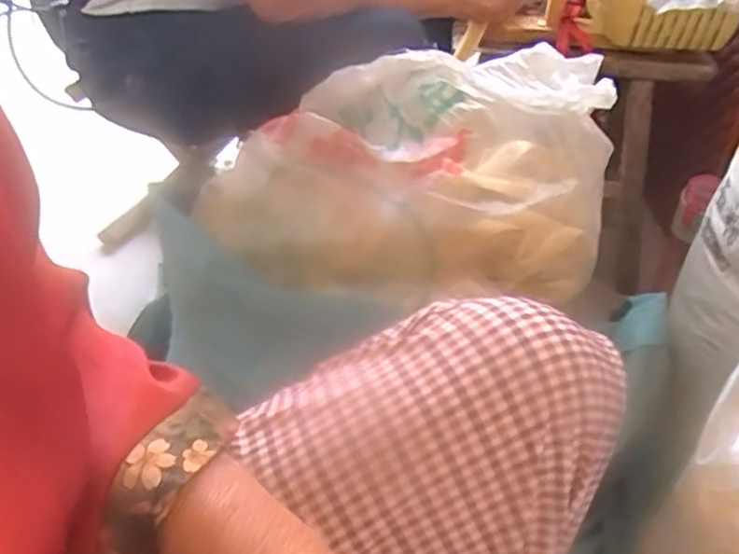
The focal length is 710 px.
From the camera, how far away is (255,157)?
0.750 metres

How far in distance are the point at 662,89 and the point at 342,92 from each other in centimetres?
67.2

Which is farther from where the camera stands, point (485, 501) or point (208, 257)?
point (208, 257)

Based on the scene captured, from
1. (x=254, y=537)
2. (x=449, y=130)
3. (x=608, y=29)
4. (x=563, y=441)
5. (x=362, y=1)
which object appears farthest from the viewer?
(x=608, y=29)

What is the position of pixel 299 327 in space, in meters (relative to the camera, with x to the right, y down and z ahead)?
(-0.070, 0.051, 0.710)

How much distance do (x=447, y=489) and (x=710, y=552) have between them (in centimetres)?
31.0

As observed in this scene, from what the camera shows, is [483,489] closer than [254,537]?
No

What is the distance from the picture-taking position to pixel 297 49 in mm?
866

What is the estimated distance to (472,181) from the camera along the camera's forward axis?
722 mm

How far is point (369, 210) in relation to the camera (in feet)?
2.312

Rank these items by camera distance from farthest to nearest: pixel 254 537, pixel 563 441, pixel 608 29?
pixel 608 29, pixel 563 441, pixel 254 537

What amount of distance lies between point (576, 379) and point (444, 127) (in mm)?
415

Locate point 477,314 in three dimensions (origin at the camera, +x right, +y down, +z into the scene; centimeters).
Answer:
(5.5, 1.9, 36.5)

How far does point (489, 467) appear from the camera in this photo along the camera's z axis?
0.334m

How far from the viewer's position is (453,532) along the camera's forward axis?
338mm

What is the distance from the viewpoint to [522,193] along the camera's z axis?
0.714m

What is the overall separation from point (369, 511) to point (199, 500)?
0.091 m

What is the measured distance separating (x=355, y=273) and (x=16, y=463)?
1.645ft

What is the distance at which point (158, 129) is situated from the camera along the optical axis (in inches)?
35.52

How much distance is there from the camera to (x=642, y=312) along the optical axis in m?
0.734

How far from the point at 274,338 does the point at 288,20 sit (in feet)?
1.318

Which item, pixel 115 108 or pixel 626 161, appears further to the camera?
pixel 626 161

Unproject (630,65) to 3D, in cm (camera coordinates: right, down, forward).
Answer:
(35.0, -28.4, 95.5)
